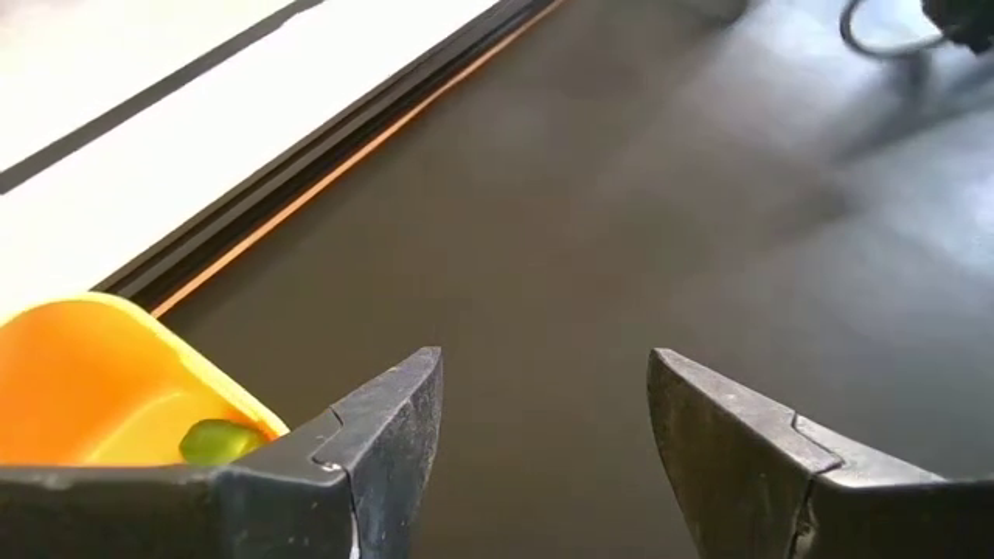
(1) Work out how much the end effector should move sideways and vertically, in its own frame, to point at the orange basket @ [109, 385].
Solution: 8 inches to the left, 3 inches down
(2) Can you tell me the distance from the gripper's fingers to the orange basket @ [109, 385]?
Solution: roughly 9 inches
